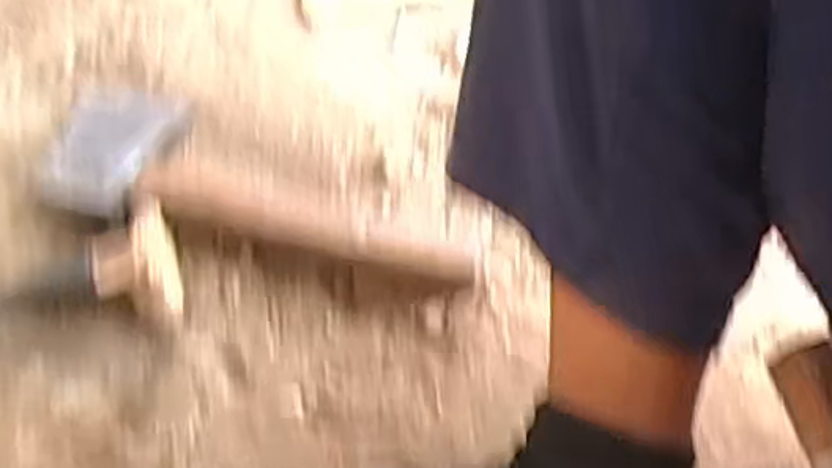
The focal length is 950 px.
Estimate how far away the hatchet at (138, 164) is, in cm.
57.2
